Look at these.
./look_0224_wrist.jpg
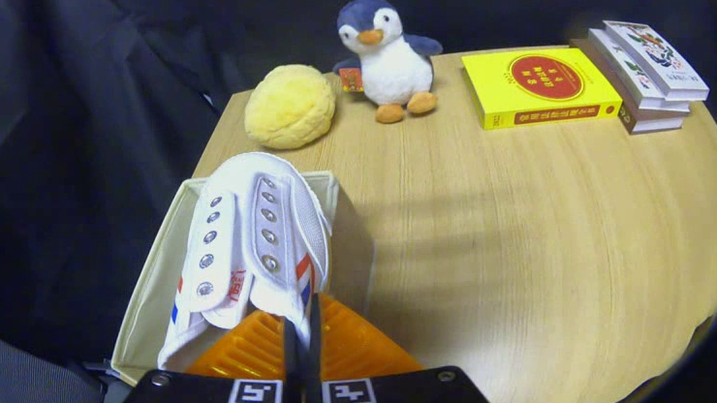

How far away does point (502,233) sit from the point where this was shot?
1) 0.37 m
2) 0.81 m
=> 1) 0.37 m
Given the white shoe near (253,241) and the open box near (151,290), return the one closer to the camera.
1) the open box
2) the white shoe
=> 2) the white shoe
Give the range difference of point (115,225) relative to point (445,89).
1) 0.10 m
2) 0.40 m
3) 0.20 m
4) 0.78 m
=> 3) 0.20 m
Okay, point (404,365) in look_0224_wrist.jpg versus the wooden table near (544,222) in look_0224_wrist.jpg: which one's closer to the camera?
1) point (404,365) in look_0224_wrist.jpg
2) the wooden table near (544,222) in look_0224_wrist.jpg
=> 1) point (404,365) in look_0224_wrist.jpg
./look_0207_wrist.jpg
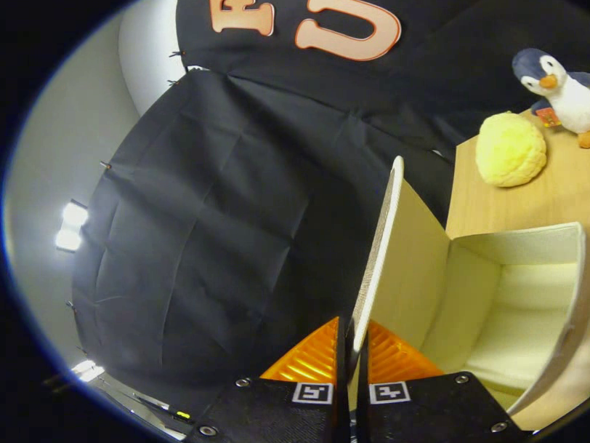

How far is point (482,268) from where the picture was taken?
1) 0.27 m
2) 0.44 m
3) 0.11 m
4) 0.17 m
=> 1) 0.27 m
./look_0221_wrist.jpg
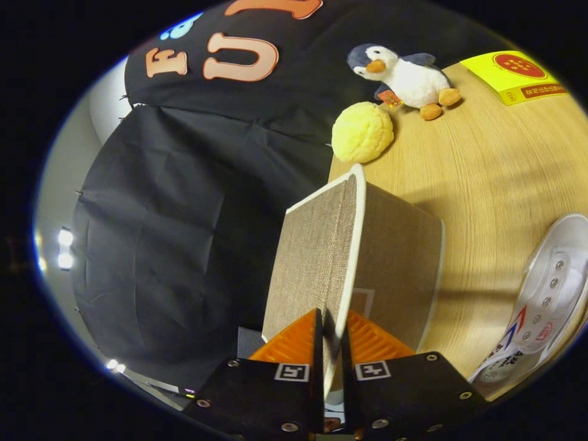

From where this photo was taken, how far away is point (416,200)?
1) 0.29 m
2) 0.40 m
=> 1) 0.29 m
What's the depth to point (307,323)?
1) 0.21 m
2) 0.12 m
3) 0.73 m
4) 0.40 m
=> 2) 0.12 m
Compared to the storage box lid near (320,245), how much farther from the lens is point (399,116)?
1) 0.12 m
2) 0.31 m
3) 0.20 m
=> 3) 0.20 m
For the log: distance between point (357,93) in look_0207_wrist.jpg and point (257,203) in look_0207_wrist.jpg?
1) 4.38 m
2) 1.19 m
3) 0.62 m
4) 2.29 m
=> 3) 0.62 m
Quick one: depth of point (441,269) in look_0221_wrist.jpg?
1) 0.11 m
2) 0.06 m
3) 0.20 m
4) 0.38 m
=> 3) 0.20 m
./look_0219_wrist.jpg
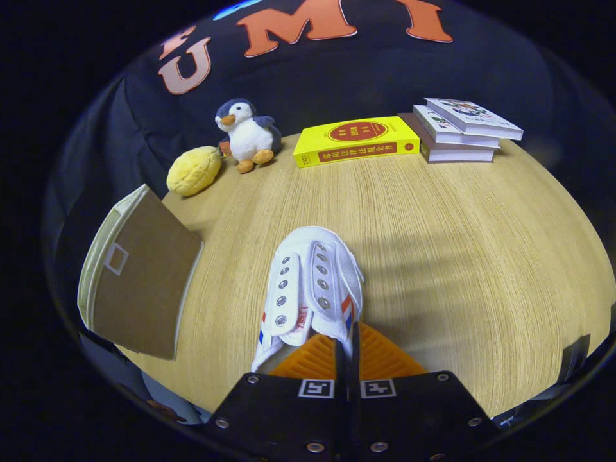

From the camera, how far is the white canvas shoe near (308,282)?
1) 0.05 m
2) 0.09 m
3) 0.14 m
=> 3) 0.14 m
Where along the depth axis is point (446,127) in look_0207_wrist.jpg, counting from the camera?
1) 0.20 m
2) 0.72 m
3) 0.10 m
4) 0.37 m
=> 2) 0.72 m
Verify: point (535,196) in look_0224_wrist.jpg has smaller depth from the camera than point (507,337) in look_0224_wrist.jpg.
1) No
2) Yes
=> 1) No
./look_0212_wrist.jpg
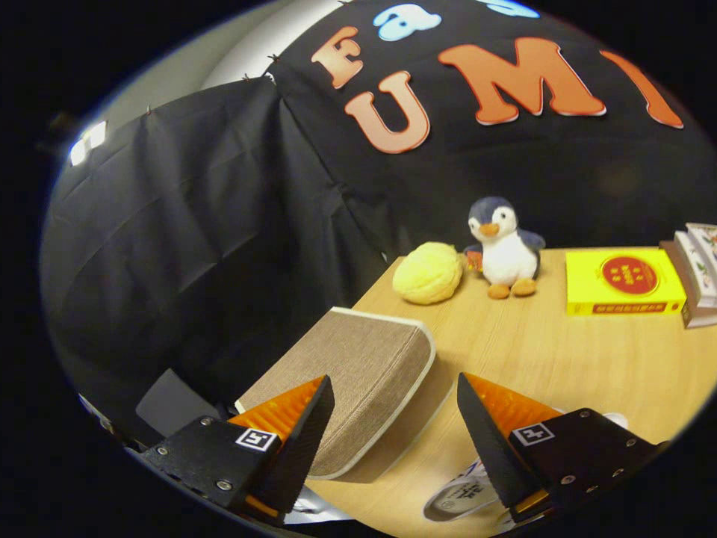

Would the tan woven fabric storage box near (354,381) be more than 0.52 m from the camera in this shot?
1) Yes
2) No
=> 2) No
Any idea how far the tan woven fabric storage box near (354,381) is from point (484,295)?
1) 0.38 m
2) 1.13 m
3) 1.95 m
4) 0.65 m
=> 1) 0.38 m
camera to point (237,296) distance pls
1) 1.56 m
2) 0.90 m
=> 2) 0.90 m
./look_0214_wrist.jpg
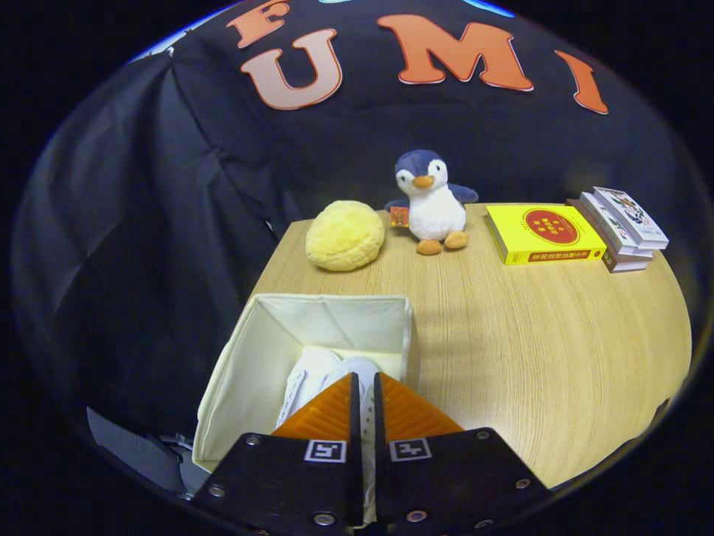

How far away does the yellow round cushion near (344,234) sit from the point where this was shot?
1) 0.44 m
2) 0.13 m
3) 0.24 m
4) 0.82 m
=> 1) 0.44 m
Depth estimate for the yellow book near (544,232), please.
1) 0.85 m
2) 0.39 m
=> 2) 0.39 m
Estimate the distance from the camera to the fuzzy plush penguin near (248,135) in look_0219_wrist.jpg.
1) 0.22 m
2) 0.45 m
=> 2) 0.45 m
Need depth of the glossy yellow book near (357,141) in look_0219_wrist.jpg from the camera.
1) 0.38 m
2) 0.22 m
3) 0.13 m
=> 1) 0.38 m
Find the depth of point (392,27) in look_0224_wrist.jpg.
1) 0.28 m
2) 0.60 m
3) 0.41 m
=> 3) 0.41 m
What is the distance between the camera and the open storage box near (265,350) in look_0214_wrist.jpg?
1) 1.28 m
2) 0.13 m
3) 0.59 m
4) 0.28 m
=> 4) 0.28 m
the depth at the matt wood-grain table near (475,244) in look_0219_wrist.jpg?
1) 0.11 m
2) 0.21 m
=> 2) 0.21 m
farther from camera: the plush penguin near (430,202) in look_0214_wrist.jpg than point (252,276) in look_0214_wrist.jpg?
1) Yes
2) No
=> 2) No
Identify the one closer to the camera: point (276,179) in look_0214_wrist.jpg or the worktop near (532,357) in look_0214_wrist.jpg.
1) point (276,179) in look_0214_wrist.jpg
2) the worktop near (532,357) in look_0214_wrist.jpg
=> 2) the worktop near (532,357) in look_0214_wrist.jpg
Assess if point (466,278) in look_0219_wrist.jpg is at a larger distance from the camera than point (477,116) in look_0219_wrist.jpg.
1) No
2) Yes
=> 1) No
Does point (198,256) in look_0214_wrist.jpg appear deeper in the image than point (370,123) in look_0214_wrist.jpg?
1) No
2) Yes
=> 2) Yes
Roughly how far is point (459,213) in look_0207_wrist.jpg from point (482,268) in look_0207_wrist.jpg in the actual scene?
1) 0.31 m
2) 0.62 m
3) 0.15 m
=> 1) 0.31 m
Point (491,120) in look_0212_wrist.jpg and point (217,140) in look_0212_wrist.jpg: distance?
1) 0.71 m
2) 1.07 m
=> 2) 1.07 m
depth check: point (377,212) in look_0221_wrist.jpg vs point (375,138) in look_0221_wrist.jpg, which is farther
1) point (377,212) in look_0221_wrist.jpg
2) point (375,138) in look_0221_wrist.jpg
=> 2) point (375,138) in look_0221_wrist.jpg
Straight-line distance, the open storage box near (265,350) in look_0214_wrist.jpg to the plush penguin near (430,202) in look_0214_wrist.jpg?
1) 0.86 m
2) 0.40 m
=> 2) 0.40 m
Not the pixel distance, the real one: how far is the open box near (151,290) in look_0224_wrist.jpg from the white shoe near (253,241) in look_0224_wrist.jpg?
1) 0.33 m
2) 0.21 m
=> 2) 0.21 m
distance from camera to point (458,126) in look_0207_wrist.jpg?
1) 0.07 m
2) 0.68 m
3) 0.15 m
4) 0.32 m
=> 2) 0.68 m
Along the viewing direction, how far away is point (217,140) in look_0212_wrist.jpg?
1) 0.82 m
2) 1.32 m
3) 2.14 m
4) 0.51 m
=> 1) 0.82 m
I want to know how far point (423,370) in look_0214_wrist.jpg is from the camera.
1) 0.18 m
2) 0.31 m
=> 2) 0.31 m
